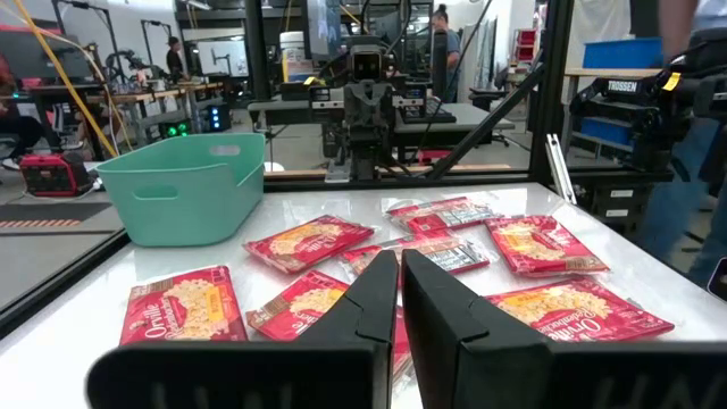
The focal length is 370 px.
Question: Spatially speaking, is the gripper on the right-hand side of the teal basket at (183, 185)?
Answer: yes

Question: Would the gripper's fingertips need to travel more than 20 centimetres in a straight line to reach the red popcorn packet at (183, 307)?
Answer: yes

Question: Relative to the photo, should the red popcorn packet be pushed down or up so it arrives at the teal basket at (183, 185)?
Answer: up

Question: fingertips past the teal basket at (183, 185) after moving the gripper 50 centimetres forward?
Answer: yes

